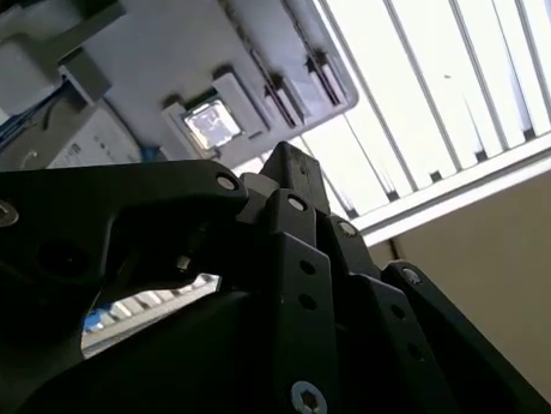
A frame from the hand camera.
* **line length the point at (389, 292) to the point at (217, 118) (millimetres):** 281
* **closer to camera (the point at (143, 177) vs the point at (363, 103)):** point at (143, 177)
* **measured depth of the point at (217, 118) (millimetres):** 357
* **straight-line distance the point at (363, 103) to the point at (173, 309) (millimetres):** 288
* **distance camera to the point at (119, 36) (millimetres):** 334
